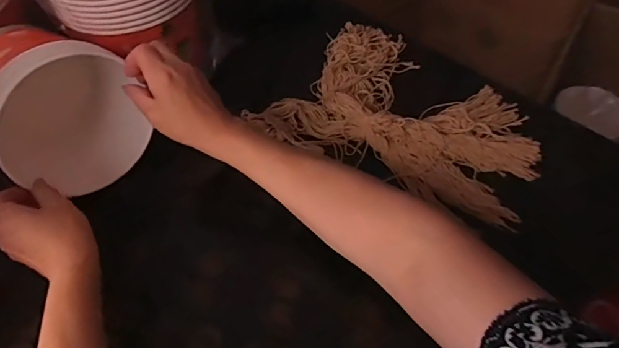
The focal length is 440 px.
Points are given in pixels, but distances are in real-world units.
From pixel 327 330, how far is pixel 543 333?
19.9cm

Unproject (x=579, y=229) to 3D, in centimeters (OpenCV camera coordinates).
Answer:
(40.6, 8.2, 68.2)

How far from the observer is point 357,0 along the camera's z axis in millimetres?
1432

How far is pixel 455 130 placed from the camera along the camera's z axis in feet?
1.75

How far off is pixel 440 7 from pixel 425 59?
705mm

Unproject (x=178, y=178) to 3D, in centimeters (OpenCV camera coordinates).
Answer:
(-16.1, 0.4, 54.0)

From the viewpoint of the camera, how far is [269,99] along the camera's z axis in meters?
0.67

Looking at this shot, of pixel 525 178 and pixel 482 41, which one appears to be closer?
pixel 525 178

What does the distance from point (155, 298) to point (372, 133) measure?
0.30 m

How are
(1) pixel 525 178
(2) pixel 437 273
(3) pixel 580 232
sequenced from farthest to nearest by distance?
(3) pixel 580 232
(1) pixel 525 178
(2) pixel 437 273

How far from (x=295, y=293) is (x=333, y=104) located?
0.774 feet

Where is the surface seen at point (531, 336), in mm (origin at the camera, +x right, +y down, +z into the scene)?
(132, 96, 272)

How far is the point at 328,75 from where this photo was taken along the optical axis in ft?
1.93

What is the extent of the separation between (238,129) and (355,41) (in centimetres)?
26.3

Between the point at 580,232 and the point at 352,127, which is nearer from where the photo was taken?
the point at 352,127

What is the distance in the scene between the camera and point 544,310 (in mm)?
286

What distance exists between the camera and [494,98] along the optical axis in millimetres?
573

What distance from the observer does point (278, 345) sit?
40.9cm

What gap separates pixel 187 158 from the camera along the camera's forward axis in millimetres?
541

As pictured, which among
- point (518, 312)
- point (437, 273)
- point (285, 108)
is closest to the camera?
point (518, 312)

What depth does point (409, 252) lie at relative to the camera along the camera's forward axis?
13.70 inches

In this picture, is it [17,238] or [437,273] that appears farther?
[17,238]
